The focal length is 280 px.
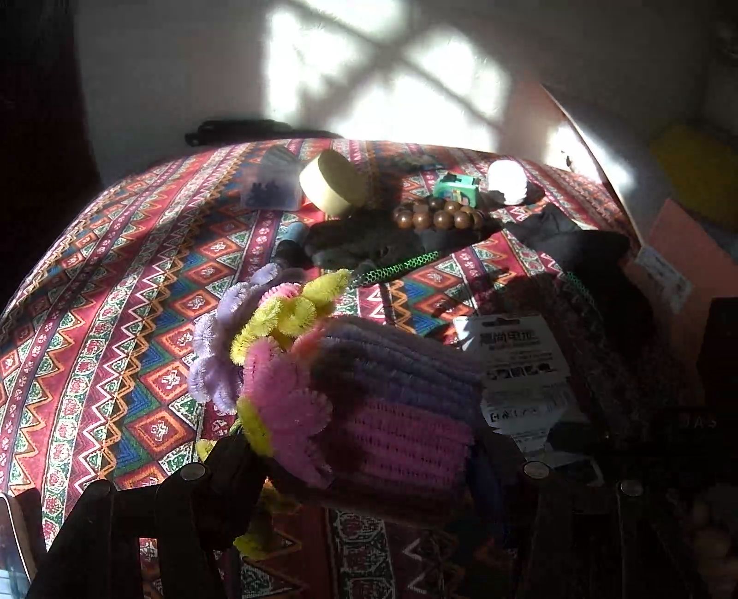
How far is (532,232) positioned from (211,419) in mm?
347

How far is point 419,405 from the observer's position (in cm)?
9.1

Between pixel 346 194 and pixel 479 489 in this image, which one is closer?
pixel 479 489

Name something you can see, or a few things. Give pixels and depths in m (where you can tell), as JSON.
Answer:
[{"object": "green braided cord", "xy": [397, 270]}, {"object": "clear plastic box", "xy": [275, 184]}, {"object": "green toy", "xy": [457, 189], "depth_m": 0.293}, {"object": "dark cloth", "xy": [365, 242], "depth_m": 0.258}, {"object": "black bag", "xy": [581, 249]}, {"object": "patterned tablecloth", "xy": [116, 323]}]

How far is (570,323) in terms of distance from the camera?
8.12 inches

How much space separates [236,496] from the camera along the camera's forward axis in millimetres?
67

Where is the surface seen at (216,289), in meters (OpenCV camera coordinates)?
(-0.128, -0.014, 0.223)

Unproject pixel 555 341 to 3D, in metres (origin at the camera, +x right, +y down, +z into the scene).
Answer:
(0.147, 0.028, 0.195)

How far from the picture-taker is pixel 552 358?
0.607 feet

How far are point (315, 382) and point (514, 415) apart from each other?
0.133 meters

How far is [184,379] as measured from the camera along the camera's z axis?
16.4 centimetres

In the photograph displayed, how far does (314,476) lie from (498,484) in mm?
57

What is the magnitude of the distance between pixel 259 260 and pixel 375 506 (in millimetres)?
232

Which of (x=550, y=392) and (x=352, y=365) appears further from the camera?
(x=550, y=392)

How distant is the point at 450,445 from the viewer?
87mm

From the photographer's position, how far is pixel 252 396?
0.084 m

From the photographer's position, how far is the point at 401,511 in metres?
0.082

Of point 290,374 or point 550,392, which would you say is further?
point 550,392
